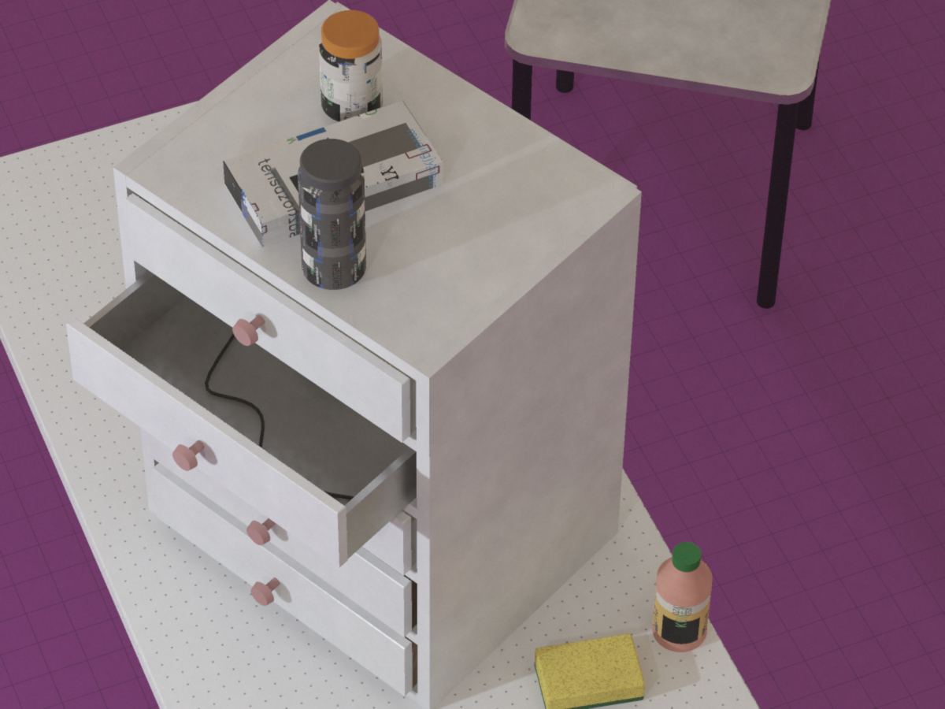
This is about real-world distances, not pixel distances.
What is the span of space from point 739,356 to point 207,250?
1818 mm

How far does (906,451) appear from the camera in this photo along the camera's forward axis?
4832 mm

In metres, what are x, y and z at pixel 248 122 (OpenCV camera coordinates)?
(-0.223, -0.231, 3.338)

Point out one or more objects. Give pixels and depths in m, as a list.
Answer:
- bottle (682,599): 3.522 m
- box (383,162): 3.256 m

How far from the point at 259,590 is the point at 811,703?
122.8cm

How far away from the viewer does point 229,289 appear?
3.258 metres

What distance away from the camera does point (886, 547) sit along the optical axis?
4.718 m

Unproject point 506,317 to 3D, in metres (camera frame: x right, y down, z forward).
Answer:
(0.033, -0.036, 3.187)

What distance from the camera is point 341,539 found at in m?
3.212

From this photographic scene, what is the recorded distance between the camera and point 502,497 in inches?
133.79

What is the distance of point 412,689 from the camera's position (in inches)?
139.33

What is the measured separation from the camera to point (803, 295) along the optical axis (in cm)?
502.5

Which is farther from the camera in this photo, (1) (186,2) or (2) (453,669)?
(1) (186,2)

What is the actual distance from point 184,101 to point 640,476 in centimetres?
101.9

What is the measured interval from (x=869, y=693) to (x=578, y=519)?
1095mm

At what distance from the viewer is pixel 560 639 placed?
3603mm

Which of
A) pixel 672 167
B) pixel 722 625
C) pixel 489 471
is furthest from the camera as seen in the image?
pixel 672 167

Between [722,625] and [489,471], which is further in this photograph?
[722,625]
